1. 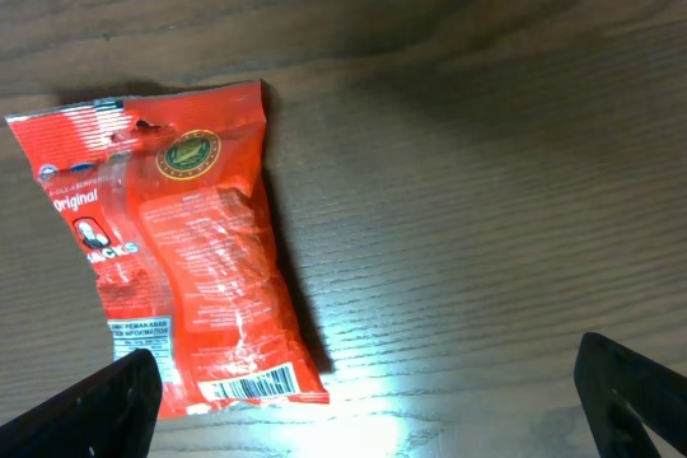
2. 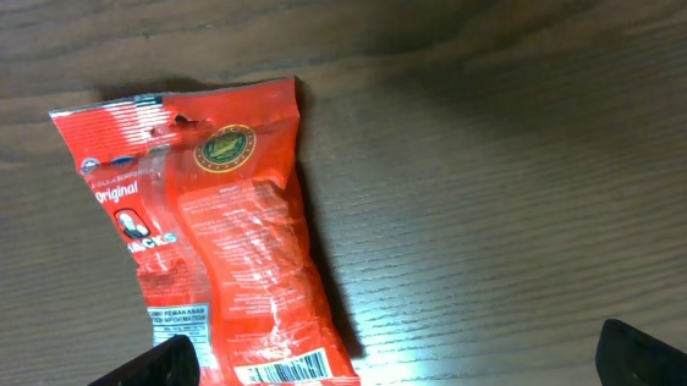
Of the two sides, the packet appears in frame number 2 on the left.
